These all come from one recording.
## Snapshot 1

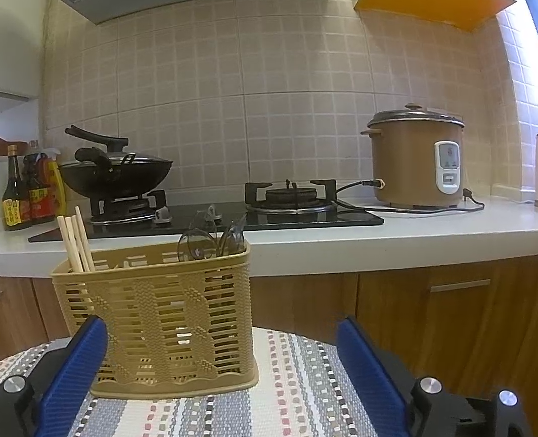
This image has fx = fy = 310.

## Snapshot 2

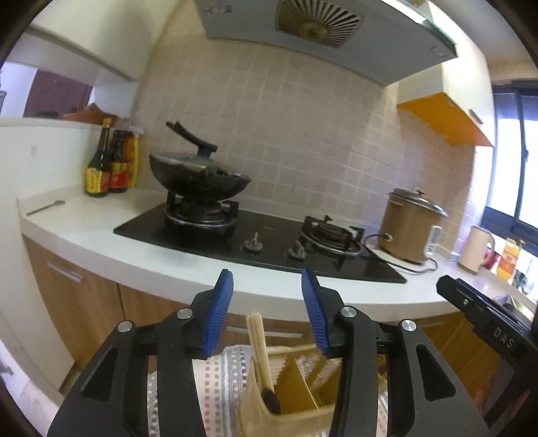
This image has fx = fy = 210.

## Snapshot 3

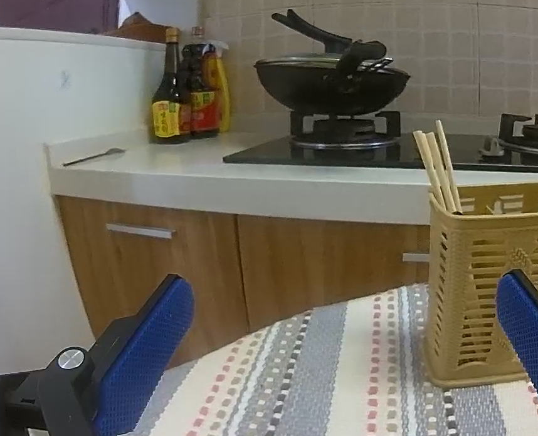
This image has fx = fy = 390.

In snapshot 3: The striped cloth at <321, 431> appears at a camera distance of 9.6 in.
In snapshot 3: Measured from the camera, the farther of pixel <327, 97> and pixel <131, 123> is pixel <131, 123>.
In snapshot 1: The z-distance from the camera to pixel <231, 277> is 10.2 in.
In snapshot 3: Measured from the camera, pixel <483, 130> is 34.6 in away.
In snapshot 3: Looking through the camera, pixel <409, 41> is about 34.8 in away.
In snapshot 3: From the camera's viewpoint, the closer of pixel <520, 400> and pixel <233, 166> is pixel <520, 400>.
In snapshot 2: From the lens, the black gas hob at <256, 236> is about 17.7 in away.
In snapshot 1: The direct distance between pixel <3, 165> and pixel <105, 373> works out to 37.2 in.
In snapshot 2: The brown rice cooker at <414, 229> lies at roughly 24.1 in from the camera.
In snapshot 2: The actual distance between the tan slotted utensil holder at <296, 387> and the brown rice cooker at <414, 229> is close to 26.9 in.
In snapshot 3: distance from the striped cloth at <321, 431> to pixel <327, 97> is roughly 21.4 in
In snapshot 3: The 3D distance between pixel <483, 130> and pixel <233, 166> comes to 27.3 in.
